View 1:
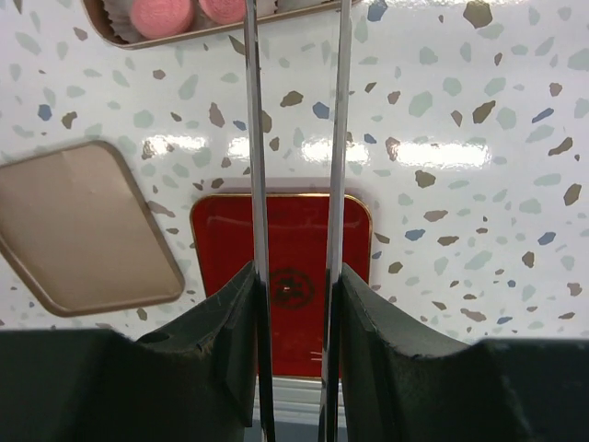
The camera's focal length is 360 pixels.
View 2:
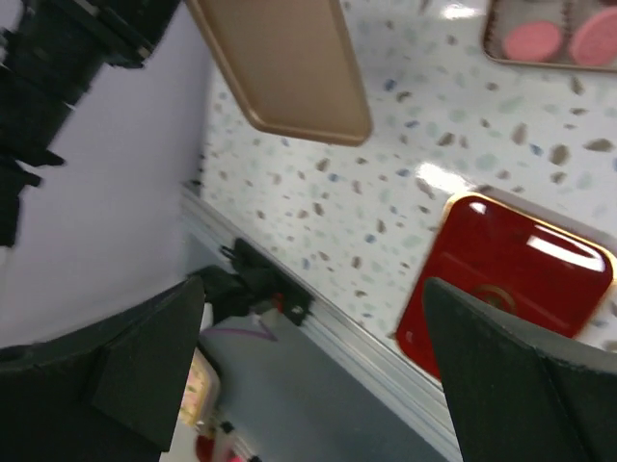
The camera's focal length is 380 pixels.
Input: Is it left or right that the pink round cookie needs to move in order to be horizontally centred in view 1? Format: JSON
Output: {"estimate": "right"}
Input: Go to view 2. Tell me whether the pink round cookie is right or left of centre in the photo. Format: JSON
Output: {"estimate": "right"}
